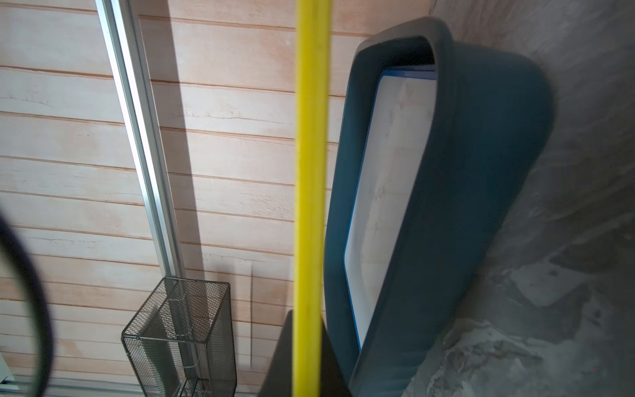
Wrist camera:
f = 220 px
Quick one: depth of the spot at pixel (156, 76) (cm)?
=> 33.6
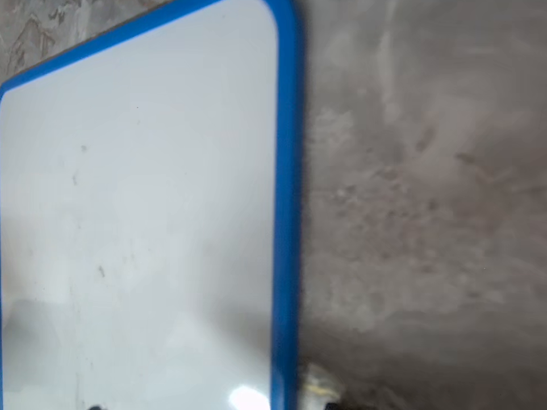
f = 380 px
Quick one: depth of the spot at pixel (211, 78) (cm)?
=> 12.2
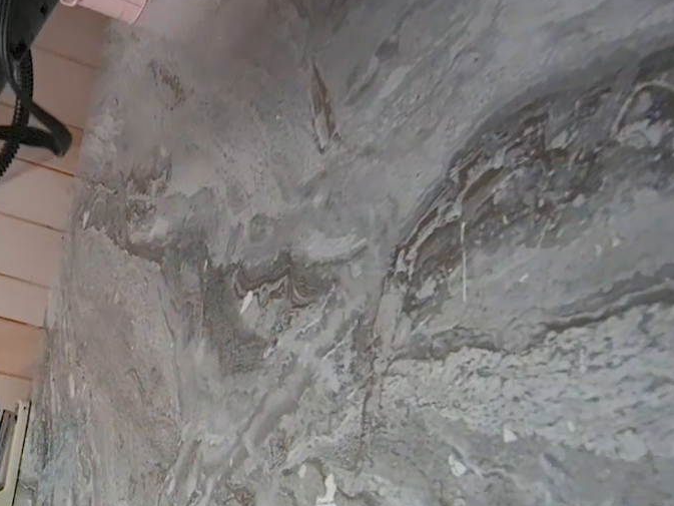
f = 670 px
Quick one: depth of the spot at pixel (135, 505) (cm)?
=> 42.3
